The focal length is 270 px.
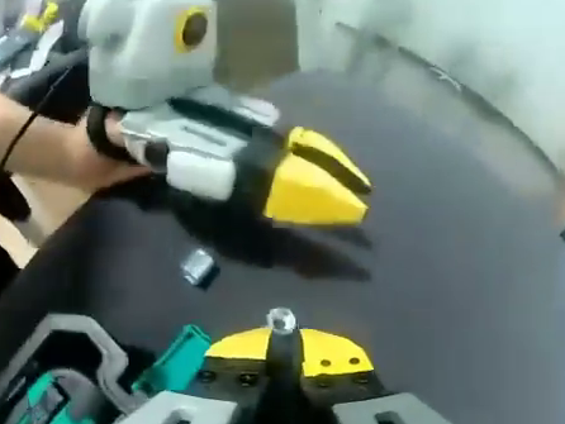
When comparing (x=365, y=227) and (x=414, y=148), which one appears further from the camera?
(x=414, y=148)

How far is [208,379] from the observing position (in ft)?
0.22

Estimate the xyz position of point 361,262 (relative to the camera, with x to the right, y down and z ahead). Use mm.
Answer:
(57, 37, 186)

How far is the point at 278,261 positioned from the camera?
17.6cm

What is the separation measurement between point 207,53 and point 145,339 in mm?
175

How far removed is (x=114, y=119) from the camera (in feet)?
0.41

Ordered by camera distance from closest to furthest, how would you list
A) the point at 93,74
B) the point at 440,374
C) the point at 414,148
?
1. the point at 93,74
2. the point at 440,374
3. the point at 414,148

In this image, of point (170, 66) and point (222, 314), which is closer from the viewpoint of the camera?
point (170, 66)

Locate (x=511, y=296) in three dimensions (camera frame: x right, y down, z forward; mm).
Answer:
(237, 91, 192)

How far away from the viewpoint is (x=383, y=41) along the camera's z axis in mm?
396

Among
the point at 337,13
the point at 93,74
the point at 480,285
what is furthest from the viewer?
the point at 337,13

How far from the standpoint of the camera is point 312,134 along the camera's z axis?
0.15 meters

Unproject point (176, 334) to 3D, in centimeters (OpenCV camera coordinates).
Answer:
(-6.1, 7.1, 13.5)

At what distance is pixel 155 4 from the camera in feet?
0.29

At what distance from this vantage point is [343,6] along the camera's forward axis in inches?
15.47

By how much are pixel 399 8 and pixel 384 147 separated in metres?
0.30

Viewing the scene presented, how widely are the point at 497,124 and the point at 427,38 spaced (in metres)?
0.20

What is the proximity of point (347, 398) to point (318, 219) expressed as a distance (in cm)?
8.4

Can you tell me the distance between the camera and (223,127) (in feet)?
0.48

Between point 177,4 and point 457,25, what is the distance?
43.7 cm

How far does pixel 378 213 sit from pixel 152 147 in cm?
17.8

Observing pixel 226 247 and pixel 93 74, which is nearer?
pixel 93 74

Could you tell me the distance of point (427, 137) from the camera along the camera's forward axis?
0.32m
